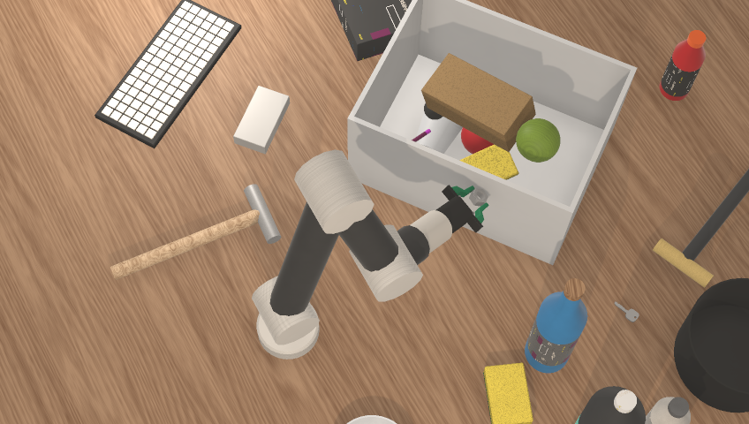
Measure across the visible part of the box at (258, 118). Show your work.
Physical span: about 6.6 cm
Opposite edges: (245, 112), (277, 127)
Span in the image = sqrt((277 - 245)^2 + (127 - 112)^2) = 35 px
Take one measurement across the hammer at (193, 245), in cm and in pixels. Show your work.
Physical span: about 25.0 cm
Opposite edges: (138, 271), (269, 210)
Span in the image = sqrt((269 - 138)^2 + (271 - 210)^2) = 145 px
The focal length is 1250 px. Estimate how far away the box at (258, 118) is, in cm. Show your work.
Depth = focal length * physical span / span in the image = 1250 * 6.6 / 35 = 235.7 cm
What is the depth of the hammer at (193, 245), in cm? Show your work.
Depth = focal length * physical span / span in the image = 1250 * 25.0 / 145 = 215.5 cm
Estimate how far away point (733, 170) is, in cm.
228.0
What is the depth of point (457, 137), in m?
2.298
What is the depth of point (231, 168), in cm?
226.8
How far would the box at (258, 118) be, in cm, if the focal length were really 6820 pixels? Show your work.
Depth = focal length * physical span / span in the image = 6820 * 6.6 / 35 = 1286.1 cm
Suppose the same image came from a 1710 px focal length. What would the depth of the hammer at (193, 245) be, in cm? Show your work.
Depth = focal length * physical span / span in the image = 1710 * 25.0 / 145 = 294.8 cm
